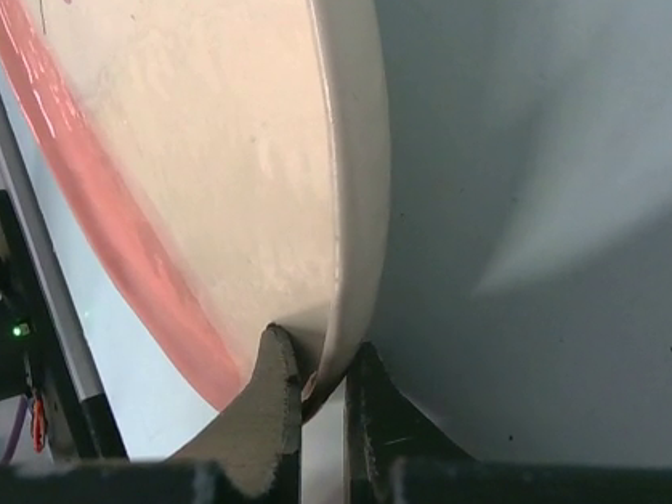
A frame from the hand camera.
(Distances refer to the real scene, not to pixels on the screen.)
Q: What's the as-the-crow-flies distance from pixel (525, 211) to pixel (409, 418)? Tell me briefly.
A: Around 4.5 centimeters, point to point.
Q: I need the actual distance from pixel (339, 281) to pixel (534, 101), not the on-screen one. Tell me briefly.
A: Looks like 4.5 centimeters.
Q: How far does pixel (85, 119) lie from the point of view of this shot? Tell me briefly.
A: Close to 24.8 centimeters.
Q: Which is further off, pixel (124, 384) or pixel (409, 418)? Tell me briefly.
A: Pixel (124, 384) lies farther out.
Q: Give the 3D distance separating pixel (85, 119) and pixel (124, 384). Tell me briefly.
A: Looks like 13.7 centimeters.
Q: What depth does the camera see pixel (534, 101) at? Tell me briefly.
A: It's roughly 10.6 centimeters from the lens.
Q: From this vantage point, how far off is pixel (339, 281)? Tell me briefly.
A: Looks like 10.1 centimeters.
